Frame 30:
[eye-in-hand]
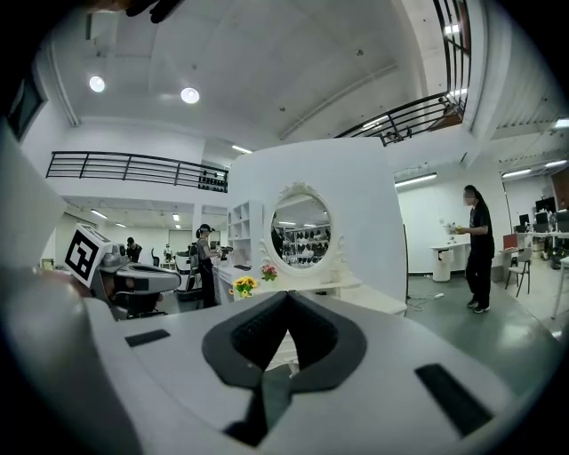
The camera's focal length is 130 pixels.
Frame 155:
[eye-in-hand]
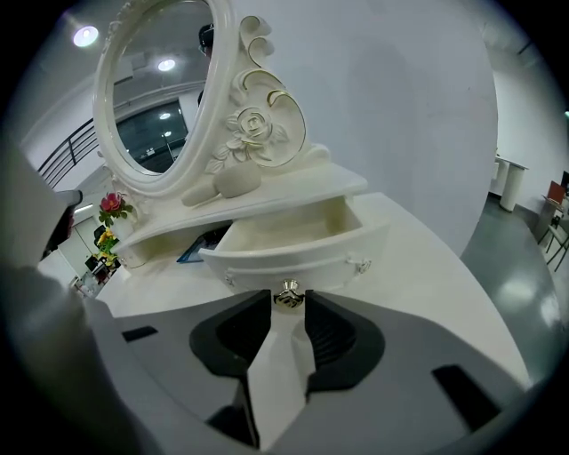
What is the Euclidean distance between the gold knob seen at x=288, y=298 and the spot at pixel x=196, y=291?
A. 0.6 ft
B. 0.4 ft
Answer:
A.
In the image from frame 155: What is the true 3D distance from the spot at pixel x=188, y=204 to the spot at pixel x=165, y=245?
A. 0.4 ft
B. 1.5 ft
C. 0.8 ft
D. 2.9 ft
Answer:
C.
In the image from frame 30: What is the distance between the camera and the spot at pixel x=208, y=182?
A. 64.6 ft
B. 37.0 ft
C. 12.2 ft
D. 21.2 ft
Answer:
C.
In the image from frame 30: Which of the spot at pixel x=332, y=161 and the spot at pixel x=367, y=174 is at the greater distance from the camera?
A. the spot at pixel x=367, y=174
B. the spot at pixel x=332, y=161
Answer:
B.
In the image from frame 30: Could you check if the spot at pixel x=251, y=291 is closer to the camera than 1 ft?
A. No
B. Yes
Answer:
A.
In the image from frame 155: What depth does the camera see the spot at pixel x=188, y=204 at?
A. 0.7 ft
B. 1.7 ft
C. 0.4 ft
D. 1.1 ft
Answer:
A.
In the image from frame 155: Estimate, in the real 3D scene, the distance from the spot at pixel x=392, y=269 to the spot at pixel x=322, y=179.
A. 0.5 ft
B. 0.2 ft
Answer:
A.
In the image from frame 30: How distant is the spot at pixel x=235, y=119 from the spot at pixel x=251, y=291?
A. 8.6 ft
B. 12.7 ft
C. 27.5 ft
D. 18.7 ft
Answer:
D.
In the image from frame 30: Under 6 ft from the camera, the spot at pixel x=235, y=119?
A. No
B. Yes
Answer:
A.
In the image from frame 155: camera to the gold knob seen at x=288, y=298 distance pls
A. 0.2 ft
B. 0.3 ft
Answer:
B.
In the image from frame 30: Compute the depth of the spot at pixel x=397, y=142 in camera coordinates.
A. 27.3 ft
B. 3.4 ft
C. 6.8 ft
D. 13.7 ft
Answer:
C.
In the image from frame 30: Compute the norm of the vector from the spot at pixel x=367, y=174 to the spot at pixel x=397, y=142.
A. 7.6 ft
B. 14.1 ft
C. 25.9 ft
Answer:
A.
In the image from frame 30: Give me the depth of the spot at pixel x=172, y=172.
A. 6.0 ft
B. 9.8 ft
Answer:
B.
